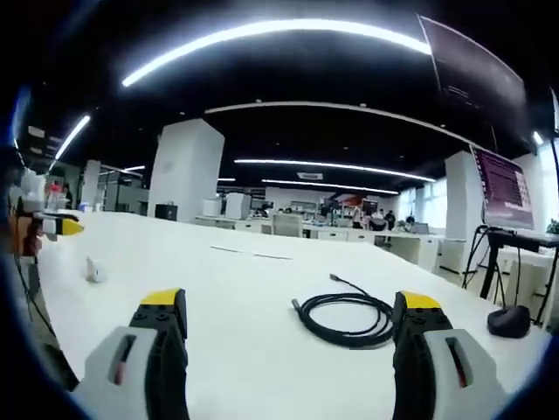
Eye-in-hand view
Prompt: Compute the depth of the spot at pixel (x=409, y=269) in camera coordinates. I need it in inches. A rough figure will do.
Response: 19

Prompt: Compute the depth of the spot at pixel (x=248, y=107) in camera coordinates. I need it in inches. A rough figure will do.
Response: 111

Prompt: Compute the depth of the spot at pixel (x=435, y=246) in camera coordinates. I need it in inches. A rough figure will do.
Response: 90

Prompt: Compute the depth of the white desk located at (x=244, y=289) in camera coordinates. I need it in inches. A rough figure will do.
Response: 12

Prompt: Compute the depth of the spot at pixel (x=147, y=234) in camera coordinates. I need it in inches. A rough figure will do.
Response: 25

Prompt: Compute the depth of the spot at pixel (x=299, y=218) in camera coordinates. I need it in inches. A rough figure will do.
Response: 85

